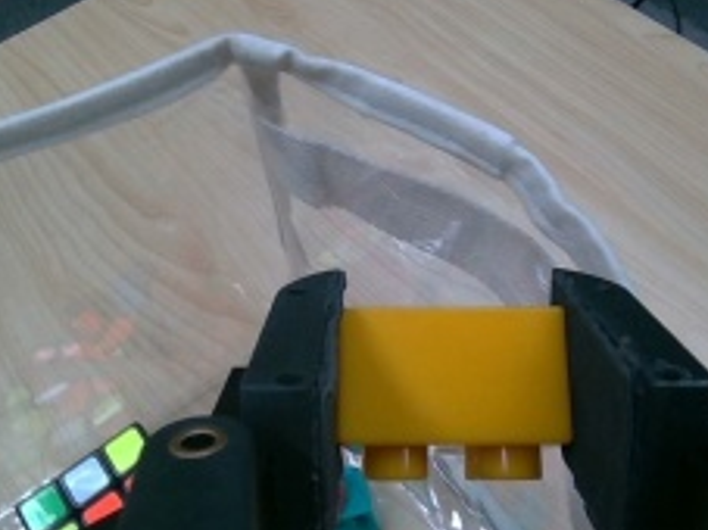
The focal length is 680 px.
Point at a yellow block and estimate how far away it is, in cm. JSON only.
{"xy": [450, 372], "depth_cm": 9.5}
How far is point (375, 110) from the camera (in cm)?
17.0
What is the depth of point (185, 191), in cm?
40.7
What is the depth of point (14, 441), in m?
0.332
